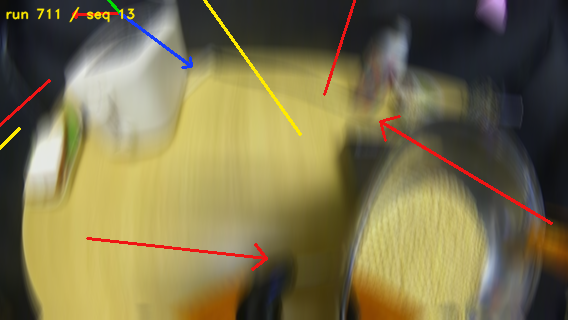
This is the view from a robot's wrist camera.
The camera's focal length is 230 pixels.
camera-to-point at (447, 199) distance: 7.2 inches.
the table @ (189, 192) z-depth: 8.4 inches.
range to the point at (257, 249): 7.6 inches.
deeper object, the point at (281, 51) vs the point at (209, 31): The point at (281, 51).
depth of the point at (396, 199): 6.9 inches.
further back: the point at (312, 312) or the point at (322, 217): The point at (322, 217).
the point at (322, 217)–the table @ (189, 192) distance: 5.4 inches.
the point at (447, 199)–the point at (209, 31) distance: 17.0 inches.
